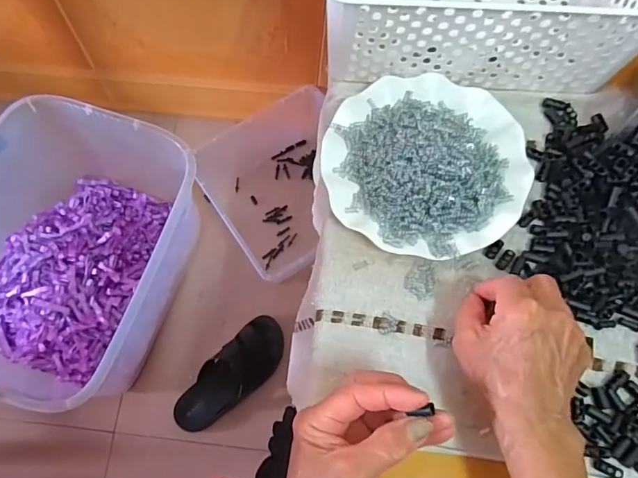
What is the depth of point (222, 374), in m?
0.833
